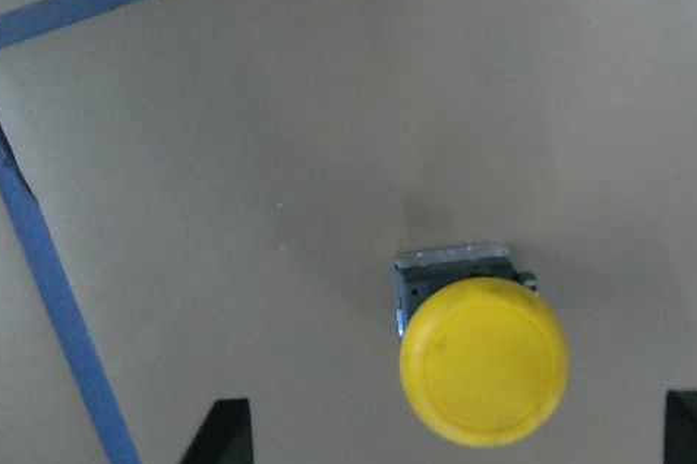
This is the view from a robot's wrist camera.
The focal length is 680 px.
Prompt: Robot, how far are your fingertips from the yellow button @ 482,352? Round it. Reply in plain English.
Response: The separation between the fingertips and the yellow button @ 482,352 measures 2 centimeters.

